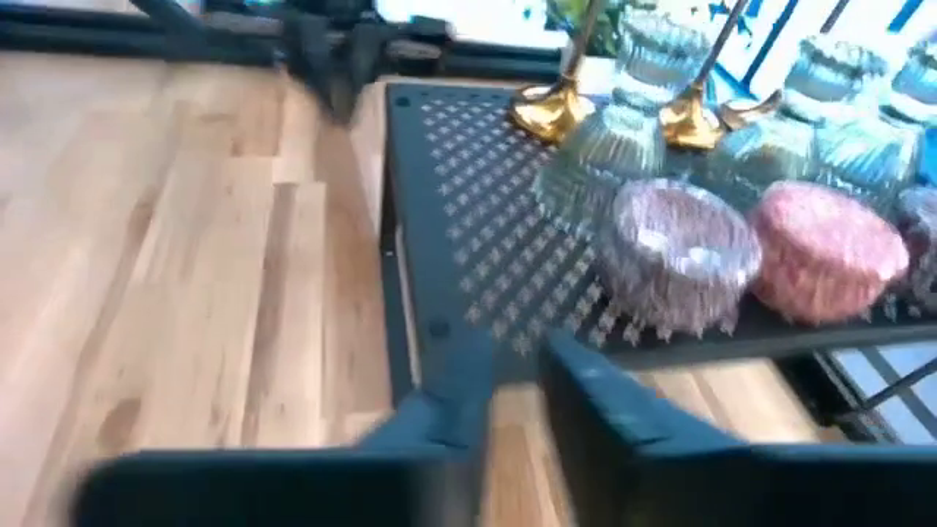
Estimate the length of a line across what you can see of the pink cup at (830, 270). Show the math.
True size ≈ 6.2 cm
Edges: (830, 189), (830, 321)
Size in the image = 321 - 189 = 132 px
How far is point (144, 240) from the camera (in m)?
0.360
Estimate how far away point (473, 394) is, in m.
0.072
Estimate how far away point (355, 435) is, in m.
0.288
